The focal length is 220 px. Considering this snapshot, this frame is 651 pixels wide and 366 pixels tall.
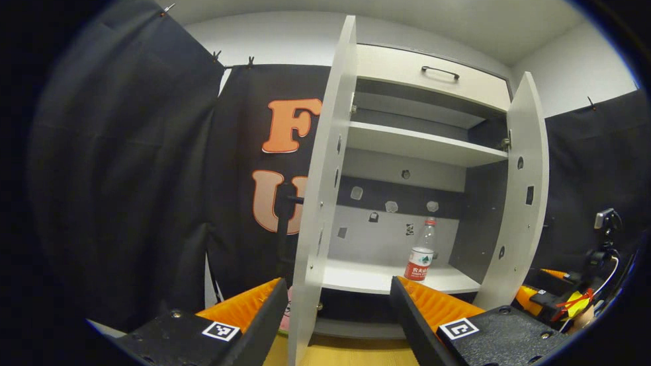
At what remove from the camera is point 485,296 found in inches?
14.33

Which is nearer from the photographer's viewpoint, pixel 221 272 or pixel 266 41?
pixel 221 272

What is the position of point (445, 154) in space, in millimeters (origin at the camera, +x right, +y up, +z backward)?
(375, 99, -582)

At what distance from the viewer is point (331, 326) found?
0.500m

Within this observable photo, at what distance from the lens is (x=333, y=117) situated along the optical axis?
9.27 inches

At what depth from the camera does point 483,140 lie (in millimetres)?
557

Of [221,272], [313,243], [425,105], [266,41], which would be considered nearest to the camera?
[313,243]

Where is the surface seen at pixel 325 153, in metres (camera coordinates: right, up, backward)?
(-0.001, 0.037, -0.230)

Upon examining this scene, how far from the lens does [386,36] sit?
1.307 meters

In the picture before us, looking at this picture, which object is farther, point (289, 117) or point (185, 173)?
point (289, 117)

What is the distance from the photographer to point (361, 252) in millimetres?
730

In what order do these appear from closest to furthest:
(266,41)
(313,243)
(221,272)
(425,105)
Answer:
(313,243) < (425,105) < (221,272) < (266,41)

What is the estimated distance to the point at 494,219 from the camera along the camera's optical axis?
461 millimetres

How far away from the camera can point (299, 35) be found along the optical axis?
1.034 metres

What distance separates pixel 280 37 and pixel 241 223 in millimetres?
1285

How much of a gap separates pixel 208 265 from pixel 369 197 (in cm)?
81.7

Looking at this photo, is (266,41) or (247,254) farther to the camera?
(266,41)

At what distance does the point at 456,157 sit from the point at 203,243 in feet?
3.467

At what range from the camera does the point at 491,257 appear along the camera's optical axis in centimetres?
42.0

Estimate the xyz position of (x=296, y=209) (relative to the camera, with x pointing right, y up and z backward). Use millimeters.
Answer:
(-120, -126, -862)

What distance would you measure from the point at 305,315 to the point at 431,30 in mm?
2307

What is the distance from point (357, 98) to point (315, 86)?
40.0 centimetres

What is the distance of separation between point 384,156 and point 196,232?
2.788 ft
